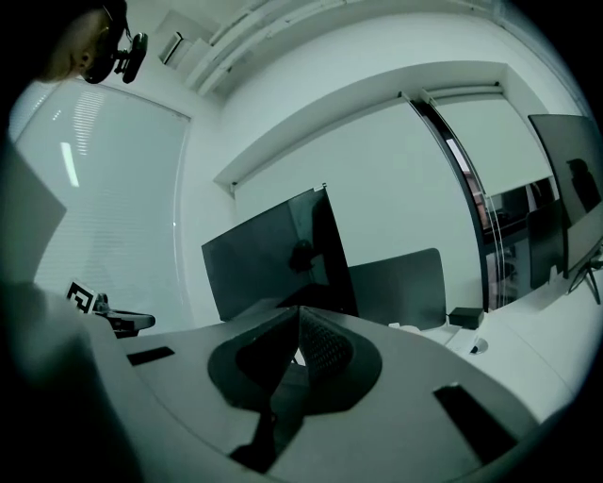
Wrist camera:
distance camera the point at column 368, row 241
Answer:
56.0 cm
Is the camera more than 20 cm away from the point at column 395, row 247? Write 1 for yes and 0 for no.
Answer:
1
Let me know the depth of the point at column 306, row 224.
Answer:
31.7 cm
I want to know how far the point at column 295, row 128 is from the point at column 306, row 224.
Answer:
67.9 cm
Is it more than 21 cm from the camera to the point at column 406, row 315? Write 1 for yes and 0 for no.
Answer:
1
From where this photo was taken, how far away is the point at column 177, row 212?
Answer:
68.0 cm
